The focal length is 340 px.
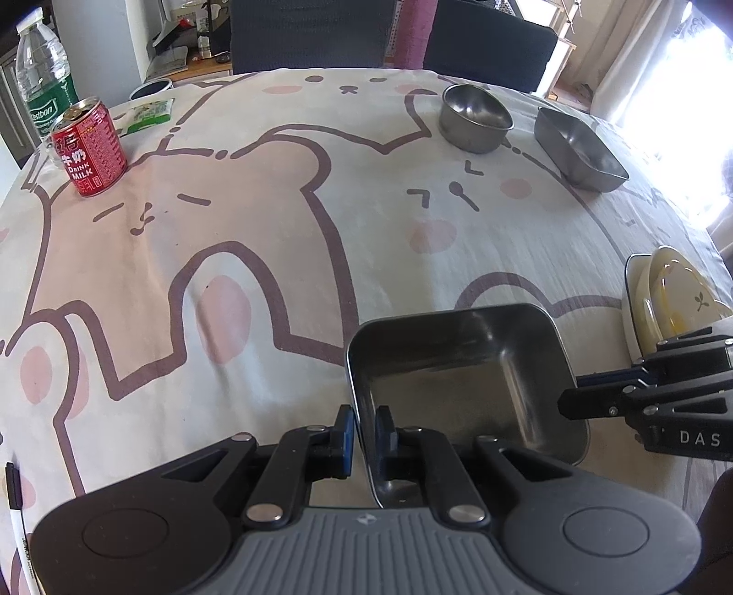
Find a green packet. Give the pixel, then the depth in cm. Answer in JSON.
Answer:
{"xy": [149, 114], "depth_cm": 30.0}

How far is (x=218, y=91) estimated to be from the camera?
0.33 metres

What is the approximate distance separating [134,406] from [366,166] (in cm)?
27.5

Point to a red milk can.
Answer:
(90,149)

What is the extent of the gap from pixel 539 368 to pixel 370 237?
0.509 ft

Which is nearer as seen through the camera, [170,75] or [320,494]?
[320,494]

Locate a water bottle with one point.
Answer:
(44,77)

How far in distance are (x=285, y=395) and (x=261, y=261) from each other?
100 mm

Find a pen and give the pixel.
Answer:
(18, 517)

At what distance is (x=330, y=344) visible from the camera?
217 millimetres

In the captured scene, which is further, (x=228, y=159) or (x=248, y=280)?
(x=228, y=159)

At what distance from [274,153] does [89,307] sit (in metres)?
0.22

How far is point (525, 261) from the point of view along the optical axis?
272mm

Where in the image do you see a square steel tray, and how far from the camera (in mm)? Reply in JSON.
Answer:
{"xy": [458, 380], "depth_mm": 209}

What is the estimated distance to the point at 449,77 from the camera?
16.27 inches

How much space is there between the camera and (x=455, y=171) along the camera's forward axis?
30.7 cm

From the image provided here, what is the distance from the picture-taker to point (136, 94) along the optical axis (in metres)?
1.16

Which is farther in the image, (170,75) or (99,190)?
(170,75)

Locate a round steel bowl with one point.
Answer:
(476, 116)

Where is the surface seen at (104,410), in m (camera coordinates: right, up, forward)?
(-0.175, -0.051, 0.176)

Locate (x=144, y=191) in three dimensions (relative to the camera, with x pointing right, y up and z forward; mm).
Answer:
(-205, 133, 250)

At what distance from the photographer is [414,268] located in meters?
0.25

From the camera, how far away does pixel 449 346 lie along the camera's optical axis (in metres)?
0.21
